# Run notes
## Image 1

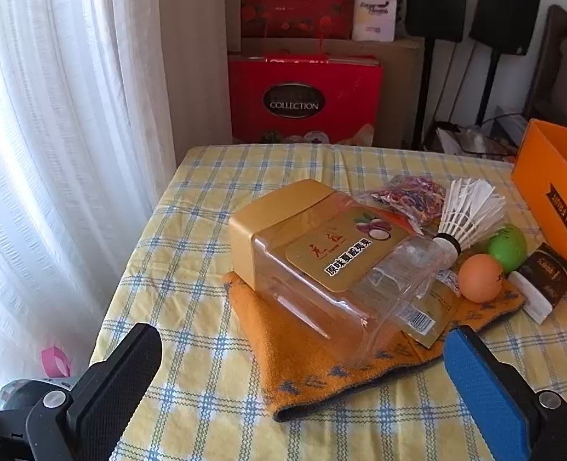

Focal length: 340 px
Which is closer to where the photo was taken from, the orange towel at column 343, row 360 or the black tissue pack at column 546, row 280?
the orange towel
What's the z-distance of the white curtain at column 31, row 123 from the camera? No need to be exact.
11 in
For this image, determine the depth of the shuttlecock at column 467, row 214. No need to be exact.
10 in
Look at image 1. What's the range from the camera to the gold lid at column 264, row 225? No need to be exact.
9 in
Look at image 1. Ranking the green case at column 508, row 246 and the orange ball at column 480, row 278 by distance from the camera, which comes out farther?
the green case
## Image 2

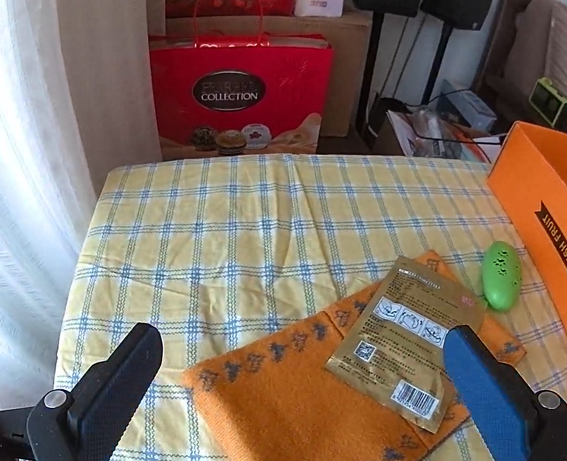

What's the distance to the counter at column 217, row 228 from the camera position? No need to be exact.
11 in
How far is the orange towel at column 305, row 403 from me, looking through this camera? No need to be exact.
7 in
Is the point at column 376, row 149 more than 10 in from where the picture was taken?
yes
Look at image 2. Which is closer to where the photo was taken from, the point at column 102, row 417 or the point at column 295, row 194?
the point at column 102, row 417
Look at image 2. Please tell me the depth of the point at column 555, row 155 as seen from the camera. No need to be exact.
13 in
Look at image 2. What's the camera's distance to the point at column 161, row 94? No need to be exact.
19 in
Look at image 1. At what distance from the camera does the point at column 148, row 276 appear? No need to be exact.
11 in
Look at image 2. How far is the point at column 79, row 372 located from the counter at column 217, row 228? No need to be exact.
6 in
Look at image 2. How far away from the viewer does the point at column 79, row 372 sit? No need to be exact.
8 in
